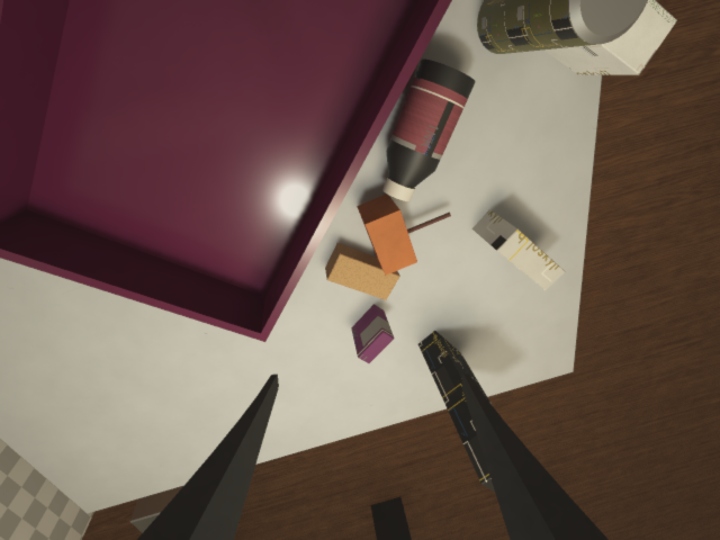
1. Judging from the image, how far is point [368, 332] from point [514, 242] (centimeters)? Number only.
18.8
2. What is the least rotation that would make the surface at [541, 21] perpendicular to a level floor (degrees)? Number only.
0
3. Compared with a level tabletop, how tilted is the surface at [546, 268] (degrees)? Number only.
0
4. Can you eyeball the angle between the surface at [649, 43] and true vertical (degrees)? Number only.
90
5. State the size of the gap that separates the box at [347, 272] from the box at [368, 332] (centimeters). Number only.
2.5
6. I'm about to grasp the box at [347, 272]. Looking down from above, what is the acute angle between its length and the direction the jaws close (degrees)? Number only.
27
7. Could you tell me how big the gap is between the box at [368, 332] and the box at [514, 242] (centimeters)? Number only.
14.6
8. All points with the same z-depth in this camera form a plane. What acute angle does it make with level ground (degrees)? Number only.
30
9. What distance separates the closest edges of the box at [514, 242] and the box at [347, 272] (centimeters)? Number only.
9.9
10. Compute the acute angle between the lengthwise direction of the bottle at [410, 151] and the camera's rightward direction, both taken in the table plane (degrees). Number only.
69
